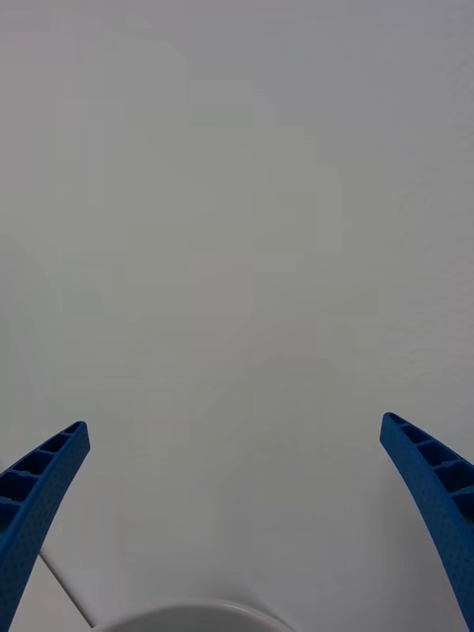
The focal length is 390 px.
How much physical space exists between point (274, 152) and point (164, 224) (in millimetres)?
92

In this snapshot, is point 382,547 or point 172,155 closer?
point 382,547

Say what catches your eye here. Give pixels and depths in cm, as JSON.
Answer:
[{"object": "white wall", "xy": [238, 198], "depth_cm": 25.2}]

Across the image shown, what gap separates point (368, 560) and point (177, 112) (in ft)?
1.017

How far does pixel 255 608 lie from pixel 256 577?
21 mm

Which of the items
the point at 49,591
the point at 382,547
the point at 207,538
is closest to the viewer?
the point at 382,547

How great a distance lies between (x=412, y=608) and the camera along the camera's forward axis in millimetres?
198

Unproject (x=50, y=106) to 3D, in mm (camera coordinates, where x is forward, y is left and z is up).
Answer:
(346, 164, 192)

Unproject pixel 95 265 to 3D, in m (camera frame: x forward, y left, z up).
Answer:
(0.319, 0.113, 0.044)

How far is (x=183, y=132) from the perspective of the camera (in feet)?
0.900

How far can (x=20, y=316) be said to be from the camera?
14.94 inches

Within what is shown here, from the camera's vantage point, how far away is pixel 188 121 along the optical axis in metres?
0.273

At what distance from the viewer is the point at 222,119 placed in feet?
0.847

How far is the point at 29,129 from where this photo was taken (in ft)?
1.180

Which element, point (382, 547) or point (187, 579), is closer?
point (382, 547)

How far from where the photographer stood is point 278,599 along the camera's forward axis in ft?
0.791

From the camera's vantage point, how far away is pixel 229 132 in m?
0.256

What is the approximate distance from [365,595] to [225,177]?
26.1 centimetres
